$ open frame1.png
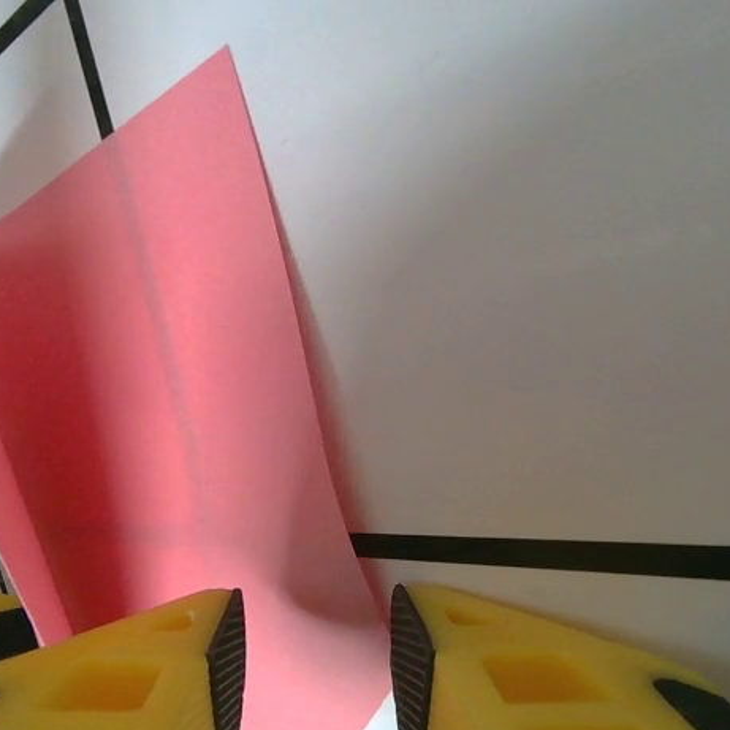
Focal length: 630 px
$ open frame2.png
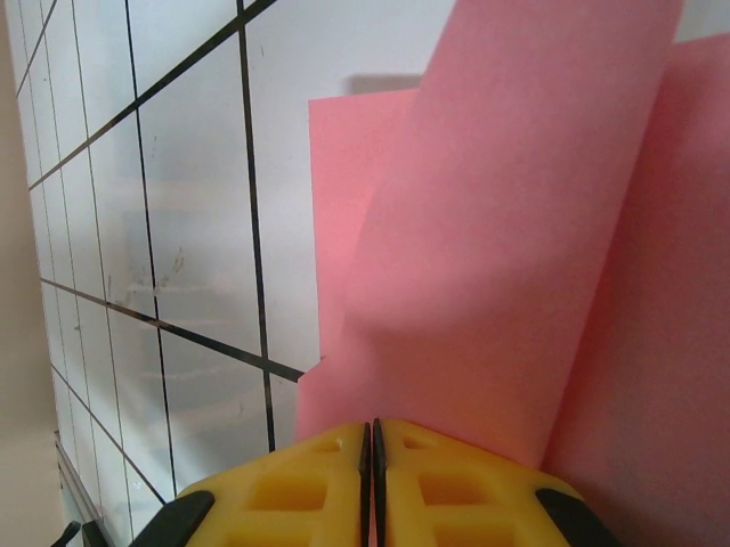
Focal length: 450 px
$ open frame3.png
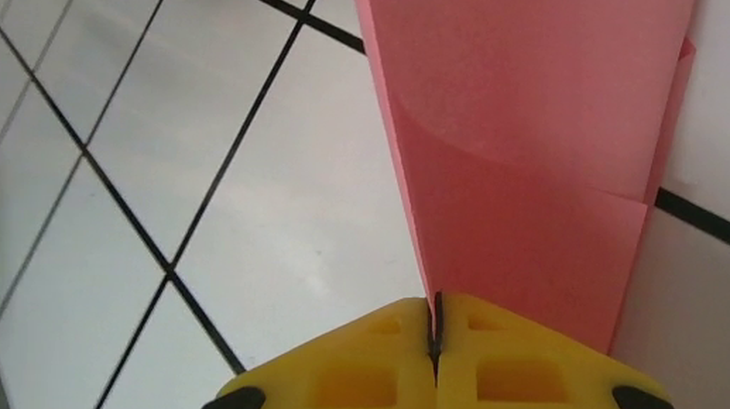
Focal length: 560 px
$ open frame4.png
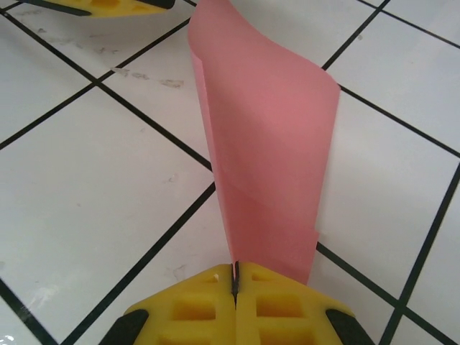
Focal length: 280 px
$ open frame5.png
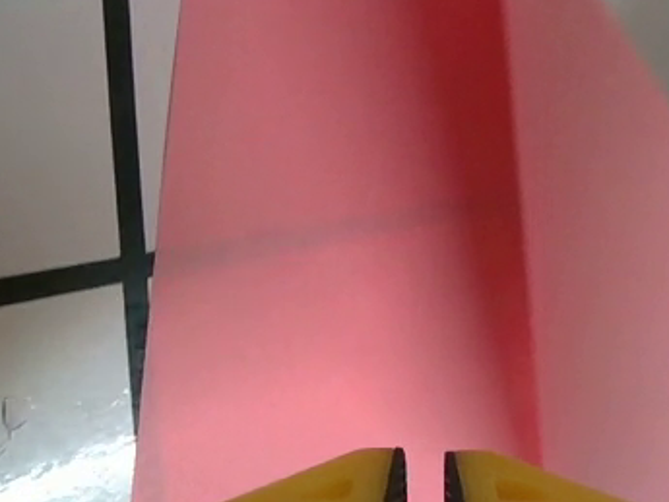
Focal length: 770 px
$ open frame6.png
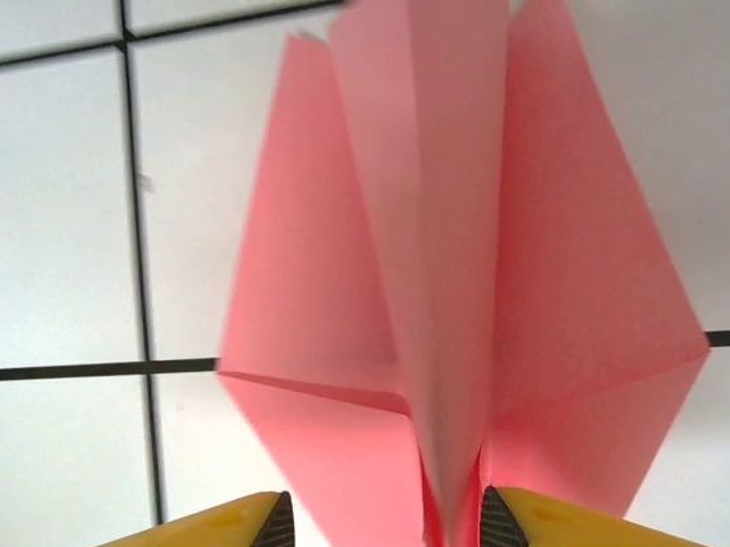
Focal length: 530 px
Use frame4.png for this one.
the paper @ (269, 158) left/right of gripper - right
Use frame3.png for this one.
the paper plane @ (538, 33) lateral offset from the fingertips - 2.3 cm to the right
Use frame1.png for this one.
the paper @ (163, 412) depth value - 11.5 cm
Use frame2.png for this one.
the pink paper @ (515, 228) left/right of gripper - right
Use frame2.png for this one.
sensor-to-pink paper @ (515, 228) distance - 7.0 cm
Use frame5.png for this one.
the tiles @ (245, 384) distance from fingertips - 4.9 cm
